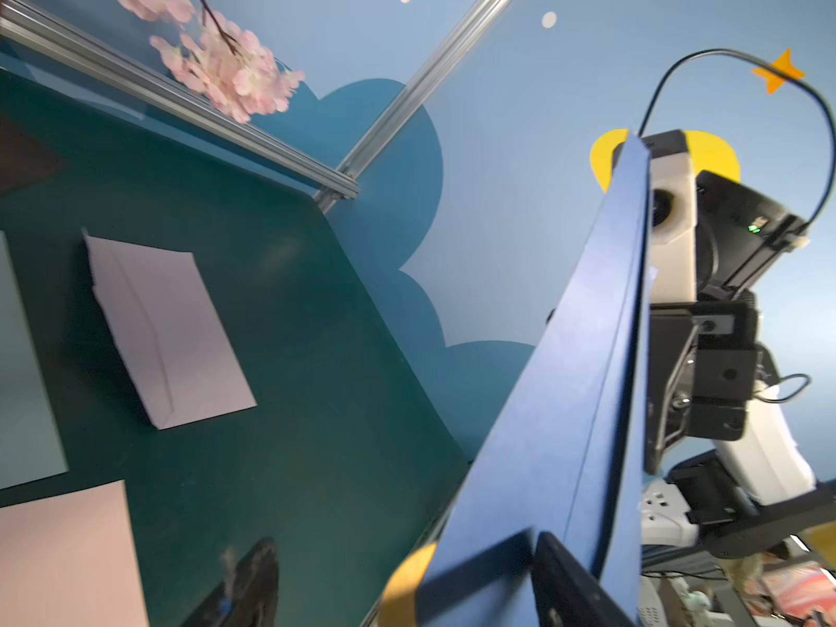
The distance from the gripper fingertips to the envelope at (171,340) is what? 38.4 cm
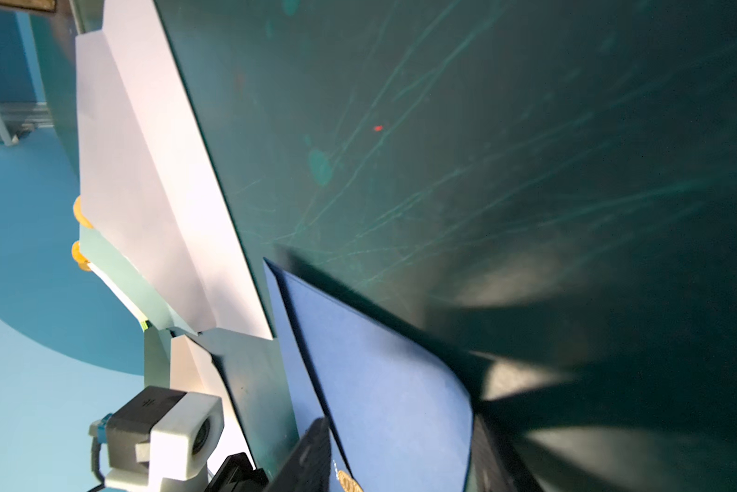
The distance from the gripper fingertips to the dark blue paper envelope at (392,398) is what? 2.3 cm
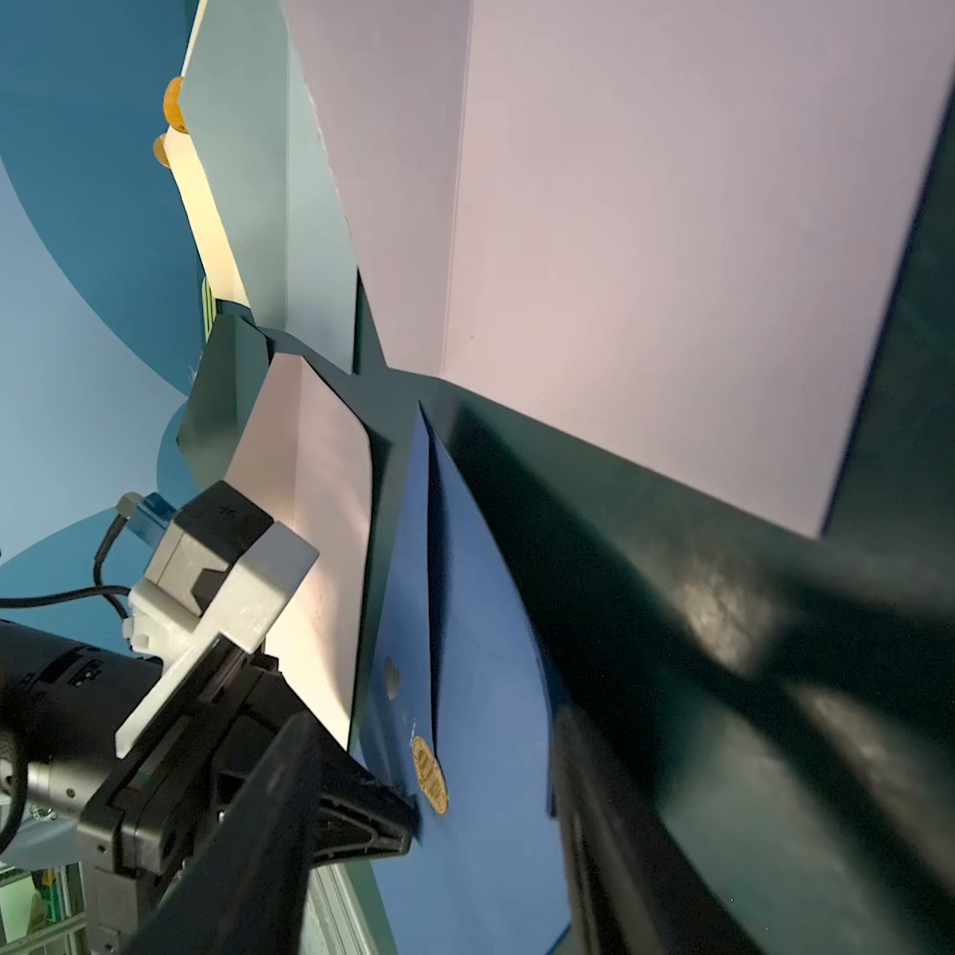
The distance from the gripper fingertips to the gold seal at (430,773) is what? 11.6 cm
